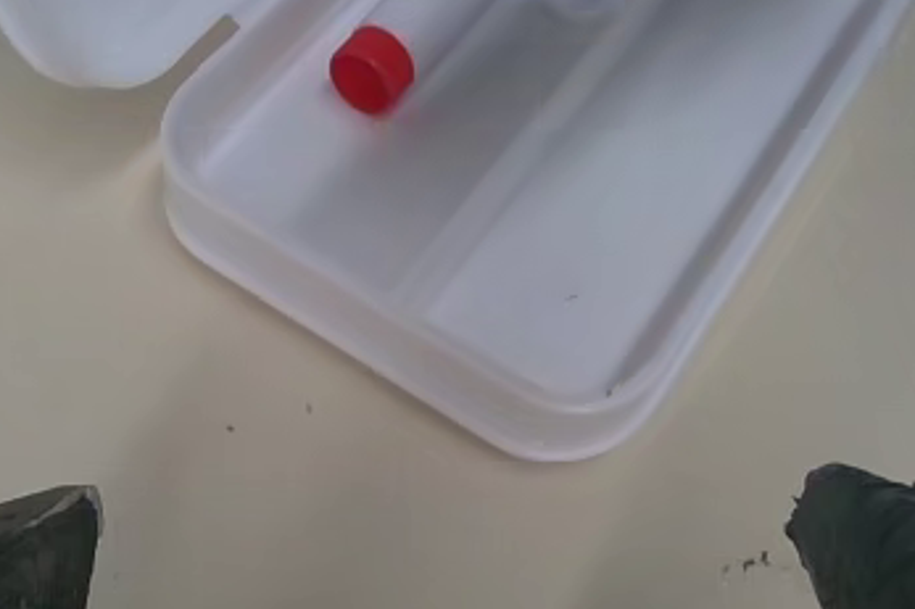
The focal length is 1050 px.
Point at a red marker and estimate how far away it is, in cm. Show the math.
Pixel: (428, 14)
Edges: (386, 1), (444, 54)
Size in pixels = sqrt((444 - 386)^2 + (54 - 1)^2) = 79 px
True size ≈ 1.5 cm
Depth = focal length * true size / size in pixels = 1050 * 1.5 / 79 = 19.9 cm
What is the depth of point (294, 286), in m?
0.162
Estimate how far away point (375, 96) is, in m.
0.177
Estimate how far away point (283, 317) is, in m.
0.166
